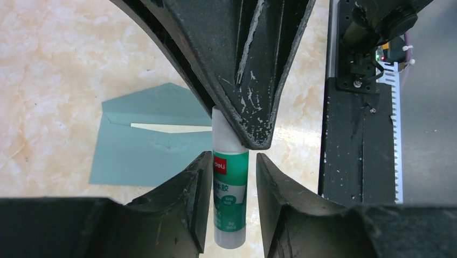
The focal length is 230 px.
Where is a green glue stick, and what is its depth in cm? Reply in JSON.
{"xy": [230, 154], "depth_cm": 11.6}
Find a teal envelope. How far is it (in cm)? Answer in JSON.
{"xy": [142, 156], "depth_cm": 35.3}
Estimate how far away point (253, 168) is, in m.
0.36
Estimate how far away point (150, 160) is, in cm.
35.2
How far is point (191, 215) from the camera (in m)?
0.08
